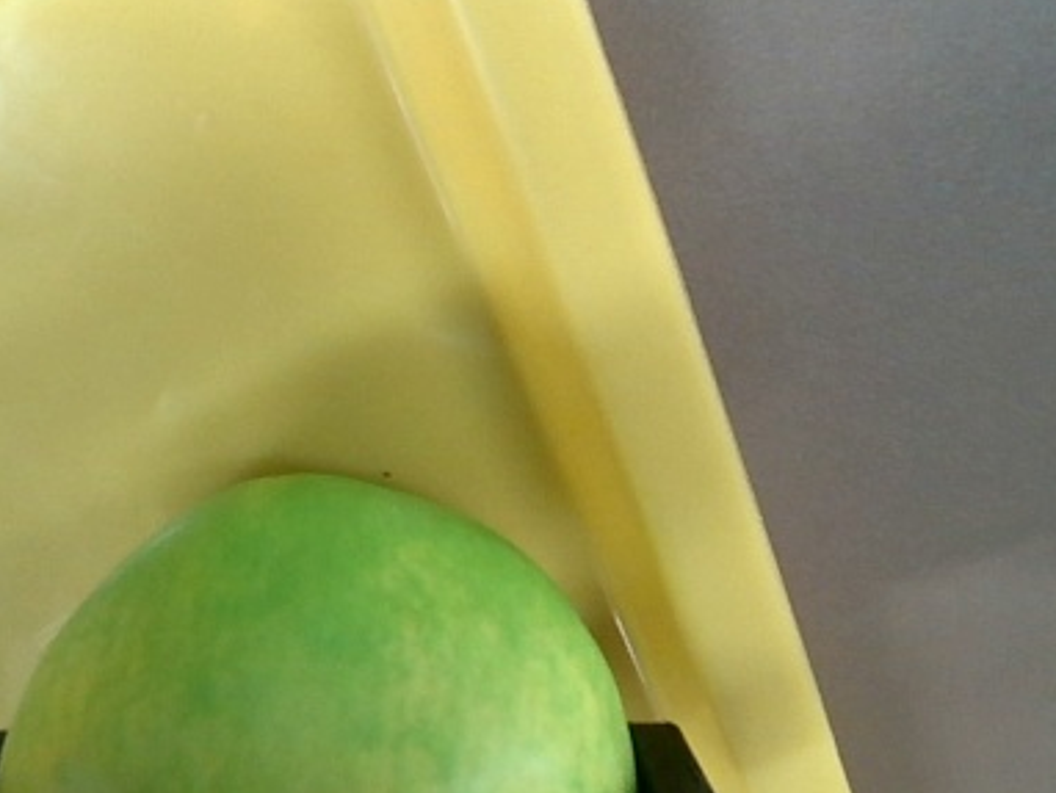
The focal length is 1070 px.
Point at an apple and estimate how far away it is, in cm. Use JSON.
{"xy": [319, 747], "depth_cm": 11.1}
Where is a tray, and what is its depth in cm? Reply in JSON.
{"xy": [62, 169], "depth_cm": 14.4}
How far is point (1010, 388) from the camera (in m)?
0.160
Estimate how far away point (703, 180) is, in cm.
14.8
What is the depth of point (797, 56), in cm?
14.1
